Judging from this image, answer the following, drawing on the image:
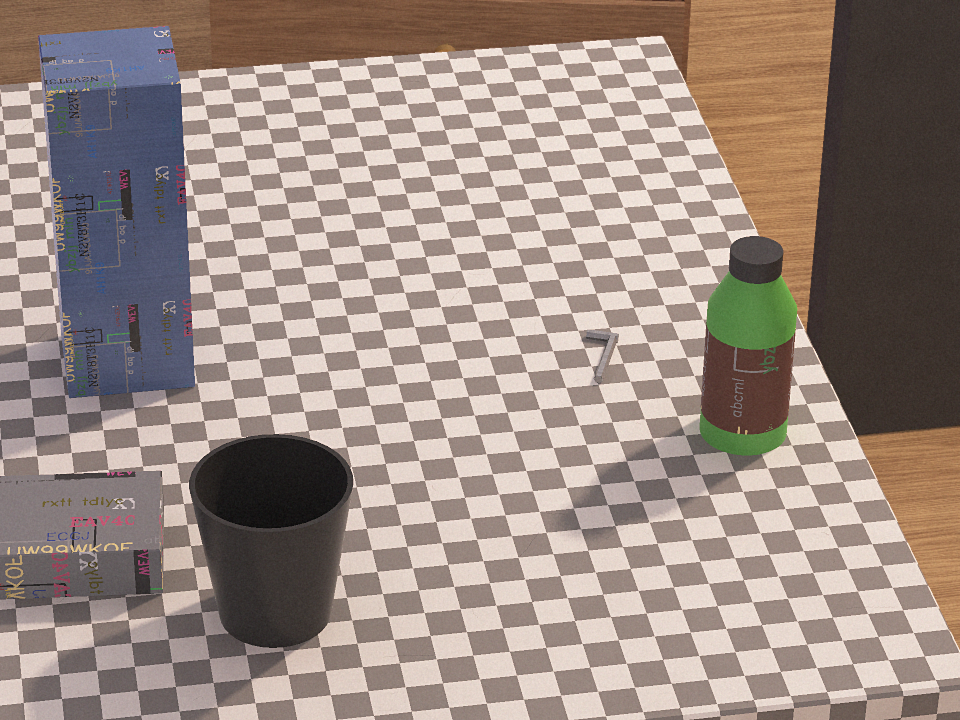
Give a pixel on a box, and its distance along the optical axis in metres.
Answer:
(118, 209), 1.728 metres

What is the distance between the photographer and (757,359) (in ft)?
5.639

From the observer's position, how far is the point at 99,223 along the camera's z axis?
1.731 metres

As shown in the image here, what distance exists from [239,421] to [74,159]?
0.187 meters

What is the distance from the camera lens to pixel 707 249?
6.370ft

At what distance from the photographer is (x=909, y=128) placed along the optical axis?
3.146 m

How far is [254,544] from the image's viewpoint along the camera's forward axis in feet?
5.101

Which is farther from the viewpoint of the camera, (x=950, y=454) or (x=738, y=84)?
(x=738, y=84)

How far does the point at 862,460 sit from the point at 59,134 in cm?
49.5

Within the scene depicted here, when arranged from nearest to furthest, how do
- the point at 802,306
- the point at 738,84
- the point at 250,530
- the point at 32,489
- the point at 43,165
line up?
1. the point at 250,530
2. the point at 32,489
3. the point at 43,165
4. the point at 802,306
5. the point at 738,84

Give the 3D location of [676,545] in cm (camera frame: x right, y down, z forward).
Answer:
(10.9, 10.3, 168.5)

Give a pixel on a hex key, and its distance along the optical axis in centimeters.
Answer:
[607,351], 183.4 centimeters

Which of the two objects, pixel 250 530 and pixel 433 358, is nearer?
pixel 250 530

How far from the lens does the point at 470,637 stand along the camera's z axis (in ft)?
5.304

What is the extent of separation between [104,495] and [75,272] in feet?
0.494

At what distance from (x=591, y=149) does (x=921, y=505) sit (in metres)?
1.313

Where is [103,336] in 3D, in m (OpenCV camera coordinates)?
(-0.220, -0.014, 1.774)

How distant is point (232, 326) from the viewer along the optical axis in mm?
1861

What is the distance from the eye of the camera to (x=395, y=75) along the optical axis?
6.975 ft
